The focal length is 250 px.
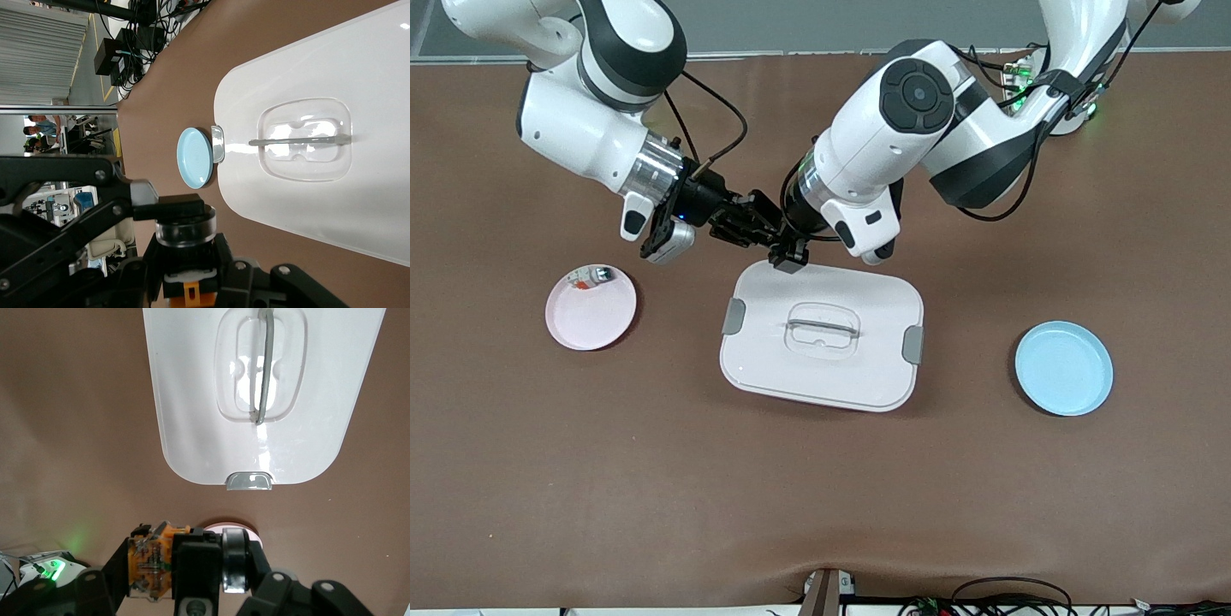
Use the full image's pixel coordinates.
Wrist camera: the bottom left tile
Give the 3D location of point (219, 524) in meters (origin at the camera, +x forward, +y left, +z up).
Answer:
(0.597, -0.031, -0.145)

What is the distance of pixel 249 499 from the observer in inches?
22.33

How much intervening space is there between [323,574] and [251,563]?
72.4 cm

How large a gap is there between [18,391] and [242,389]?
414 millimetres

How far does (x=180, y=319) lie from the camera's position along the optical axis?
0.244 meters

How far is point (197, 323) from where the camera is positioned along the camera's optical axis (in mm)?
246

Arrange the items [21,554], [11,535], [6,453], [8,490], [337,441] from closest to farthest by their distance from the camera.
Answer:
[337,441], [6,453], [8,490], [11,535], [21,554]

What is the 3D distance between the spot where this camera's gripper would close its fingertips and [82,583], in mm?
73

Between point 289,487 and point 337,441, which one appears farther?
point 289,487

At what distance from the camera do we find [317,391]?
0.281 meters

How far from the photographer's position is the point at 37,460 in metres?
0.521

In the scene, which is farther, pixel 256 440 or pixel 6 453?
pixel 6 453

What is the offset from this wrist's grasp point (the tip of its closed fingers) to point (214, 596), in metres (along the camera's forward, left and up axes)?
(-0.041, -0.014, -0.004)

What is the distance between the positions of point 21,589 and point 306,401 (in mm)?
296

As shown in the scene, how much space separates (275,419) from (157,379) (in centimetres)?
14.6

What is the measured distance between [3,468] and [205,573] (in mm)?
605

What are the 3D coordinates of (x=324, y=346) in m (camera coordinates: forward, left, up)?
(0.256, -0.121, 0.122)

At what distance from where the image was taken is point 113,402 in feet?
1.476

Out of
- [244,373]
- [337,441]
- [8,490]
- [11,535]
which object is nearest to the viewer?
[244,373]

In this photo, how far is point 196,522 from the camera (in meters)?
0.610

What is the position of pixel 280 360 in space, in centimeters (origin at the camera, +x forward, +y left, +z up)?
(26.7, -7.9, 11.2)

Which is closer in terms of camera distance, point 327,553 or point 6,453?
point 6,453

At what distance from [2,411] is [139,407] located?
26.3 centimetres

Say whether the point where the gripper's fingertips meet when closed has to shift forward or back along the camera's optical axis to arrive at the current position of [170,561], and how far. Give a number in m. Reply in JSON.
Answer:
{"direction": "back", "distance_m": 0.038}

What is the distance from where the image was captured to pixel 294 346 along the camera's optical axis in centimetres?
25.8

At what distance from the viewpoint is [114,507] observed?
0.587 metres

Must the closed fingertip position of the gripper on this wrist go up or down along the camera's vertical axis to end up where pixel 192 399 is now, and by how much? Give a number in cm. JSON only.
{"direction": "up", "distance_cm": 13.8}
